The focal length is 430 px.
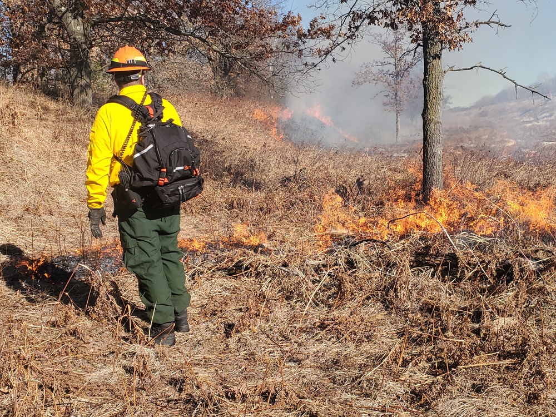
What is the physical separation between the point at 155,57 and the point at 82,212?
39.9ft

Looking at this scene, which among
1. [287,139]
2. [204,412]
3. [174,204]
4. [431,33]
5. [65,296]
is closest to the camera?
[204,412]

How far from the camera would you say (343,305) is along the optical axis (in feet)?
13.1

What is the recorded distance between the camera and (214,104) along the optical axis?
1989cm

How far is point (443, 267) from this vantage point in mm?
4266

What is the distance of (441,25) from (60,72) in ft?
39.1

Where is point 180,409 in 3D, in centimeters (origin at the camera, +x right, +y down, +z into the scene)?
(-61, 126, 270)

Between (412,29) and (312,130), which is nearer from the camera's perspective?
(412,29)

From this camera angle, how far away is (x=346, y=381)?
300 cm

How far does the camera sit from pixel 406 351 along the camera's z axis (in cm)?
332

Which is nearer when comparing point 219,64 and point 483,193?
point 483,193

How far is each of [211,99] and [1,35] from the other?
10.7 metres

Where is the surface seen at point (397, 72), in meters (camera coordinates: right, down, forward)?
(6.34, -7.20, 22.72)

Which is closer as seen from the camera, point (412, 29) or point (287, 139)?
point (412, 29)

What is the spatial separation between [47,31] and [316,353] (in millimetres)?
11990

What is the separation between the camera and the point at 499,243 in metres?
4.27

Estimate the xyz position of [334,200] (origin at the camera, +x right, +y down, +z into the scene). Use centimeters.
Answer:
(97, -13, 734)

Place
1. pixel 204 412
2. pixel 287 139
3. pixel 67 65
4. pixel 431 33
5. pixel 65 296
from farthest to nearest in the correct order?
pixel 287 139 → pixel 67 65 → pixel 431 33 → pixel 65 296 → pixel 204 412

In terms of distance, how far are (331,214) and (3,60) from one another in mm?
9838

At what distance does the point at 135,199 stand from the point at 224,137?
11.5 m

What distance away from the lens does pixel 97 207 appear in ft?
10.9

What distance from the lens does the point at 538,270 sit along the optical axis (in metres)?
3.94

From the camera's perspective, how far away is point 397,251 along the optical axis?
4398 millimetres
